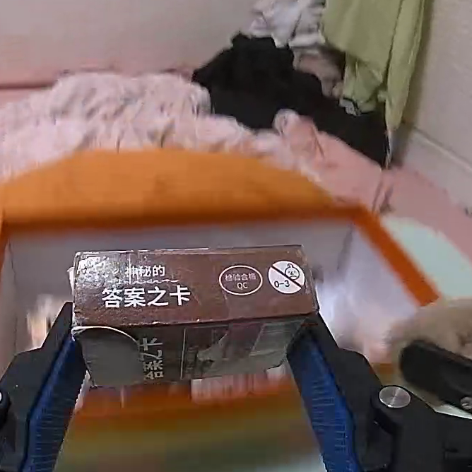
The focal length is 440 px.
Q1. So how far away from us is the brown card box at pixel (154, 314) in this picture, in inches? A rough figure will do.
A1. 4

